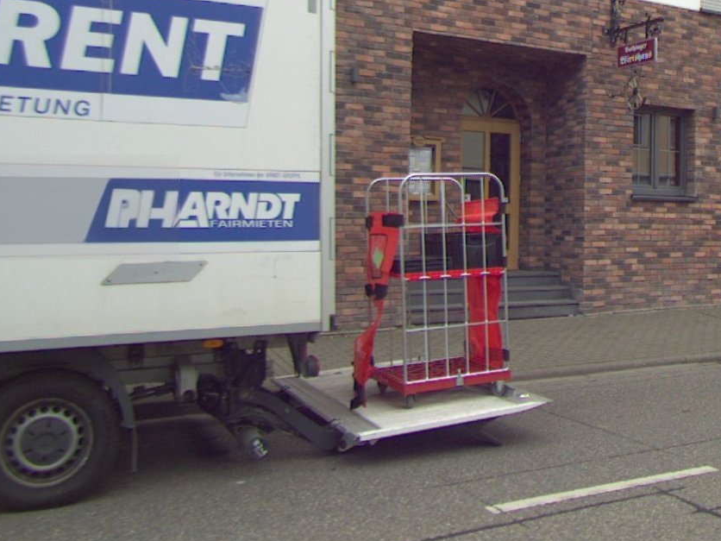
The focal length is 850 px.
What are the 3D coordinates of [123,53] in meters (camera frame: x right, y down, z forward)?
(-1.22, -1.10, 4.73)

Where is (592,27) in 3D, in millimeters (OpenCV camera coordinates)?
(3134, -3168, 11013)

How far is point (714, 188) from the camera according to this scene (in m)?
12.0

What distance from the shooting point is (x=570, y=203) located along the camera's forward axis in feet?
36.9

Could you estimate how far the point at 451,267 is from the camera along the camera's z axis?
6086 mm

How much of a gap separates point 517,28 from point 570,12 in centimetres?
89

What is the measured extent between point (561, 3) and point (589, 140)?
180cm

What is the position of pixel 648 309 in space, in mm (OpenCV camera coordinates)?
(3841, 522, 10939)

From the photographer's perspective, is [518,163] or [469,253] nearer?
[469,253]

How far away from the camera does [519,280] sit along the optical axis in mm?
11289

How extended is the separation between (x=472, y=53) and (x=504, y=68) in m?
0.55

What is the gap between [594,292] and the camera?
1133 centimetres

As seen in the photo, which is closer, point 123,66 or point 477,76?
point 123,66

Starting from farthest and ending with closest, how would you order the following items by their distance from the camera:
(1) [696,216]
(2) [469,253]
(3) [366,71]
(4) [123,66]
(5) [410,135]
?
1. (1) [696,216]
2. (5) [410,135]
3. (3) [366,71]
4. (2) [469,253]
5. (4) [123,66]

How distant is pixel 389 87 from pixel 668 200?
4554 mm

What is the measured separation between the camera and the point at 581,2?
1095 cm

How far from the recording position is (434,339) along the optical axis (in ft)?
29.9

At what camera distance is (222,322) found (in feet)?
16.4

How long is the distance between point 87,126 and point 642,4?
8996 mm

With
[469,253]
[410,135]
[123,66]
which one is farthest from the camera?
[410,135]

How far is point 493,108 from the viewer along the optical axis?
1208 cm

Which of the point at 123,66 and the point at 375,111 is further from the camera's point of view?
the point at 375,111

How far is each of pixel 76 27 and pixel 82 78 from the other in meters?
0.25
